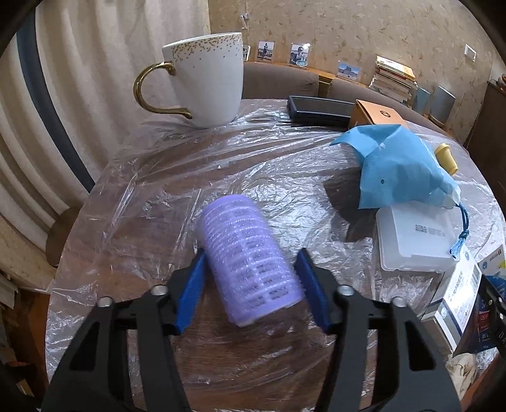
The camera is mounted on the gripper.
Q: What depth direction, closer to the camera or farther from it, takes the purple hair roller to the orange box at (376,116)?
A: farther
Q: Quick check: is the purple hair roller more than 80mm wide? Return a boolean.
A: false
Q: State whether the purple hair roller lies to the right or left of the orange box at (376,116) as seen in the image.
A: left
